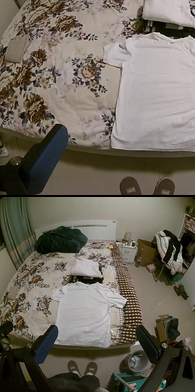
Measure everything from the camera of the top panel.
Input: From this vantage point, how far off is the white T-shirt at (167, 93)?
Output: 63.4 cm.
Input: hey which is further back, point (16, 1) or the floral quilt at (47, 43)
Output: Point (16, 1).
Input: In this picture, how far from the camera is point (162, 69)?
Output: 68.4 cm.
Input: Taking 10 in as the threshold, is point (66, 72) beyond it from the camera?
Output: Yes.
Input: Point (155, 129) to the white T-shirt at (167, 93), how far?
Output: 16.1 cm.
